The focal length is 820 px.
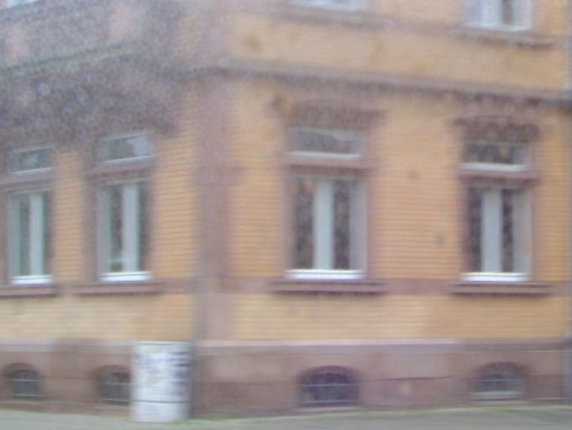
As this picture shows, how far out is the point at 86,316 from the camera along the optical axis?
12588 millimetres

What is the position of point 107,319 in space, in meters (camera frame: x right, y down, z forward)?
(-2.57, 1.48, 12.34)

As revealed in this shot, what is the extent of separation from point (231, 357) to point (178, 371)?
2.38 feet

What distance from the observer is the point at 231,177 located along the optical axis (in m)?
11.5

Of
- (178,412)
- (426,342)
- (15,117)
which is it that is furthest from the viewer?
(15,117)

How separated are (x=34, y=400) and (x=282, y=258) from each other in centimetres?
469

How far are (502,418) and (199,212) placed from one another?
16.2ft

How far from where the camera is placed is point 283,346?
1136 centimetres

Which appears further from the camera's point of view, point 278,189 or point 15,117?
point 15,117

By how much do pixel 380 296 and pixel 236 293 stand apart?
6.85 feet

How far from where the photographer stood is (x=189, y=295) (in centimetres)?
1154

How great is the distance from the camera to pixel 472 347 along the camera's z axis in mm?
11962

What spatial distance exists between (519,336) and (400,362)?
201cm

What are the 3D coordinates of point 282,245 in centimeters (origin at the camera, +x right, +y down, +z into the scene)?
(-3, 41, 1160)

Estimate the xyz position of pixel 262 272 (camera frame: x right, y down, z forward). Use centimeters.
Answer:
(-31, 76, 1148)

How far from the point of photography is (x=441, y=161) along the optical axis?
1224 cm

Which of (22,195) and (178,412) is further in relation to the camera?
(22,195)

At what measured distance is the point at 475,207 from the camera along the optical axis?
1770 centimetres

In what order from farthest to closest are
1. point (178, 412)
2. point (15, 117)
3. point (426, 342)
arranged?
point (15, 117), point (426, 342), point (178, 412)

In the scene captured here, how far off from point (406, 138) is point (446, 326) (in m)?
2.73

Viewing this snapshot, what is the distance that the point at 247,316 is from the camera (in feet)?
37.4

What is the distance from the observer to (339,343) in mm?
11547
